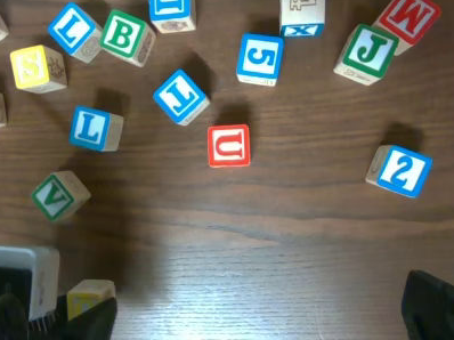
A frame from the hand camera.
Query: Quick check: the pale yellow-faced cube located at (39, 71) wider than 8 cm? Answer yes or no.
Result: no
Query: Find the distance between the pale yellow-faced cube located at (39, 71) and the camera. Report lengths in centimetres. Round it. Number only.
Result: 29
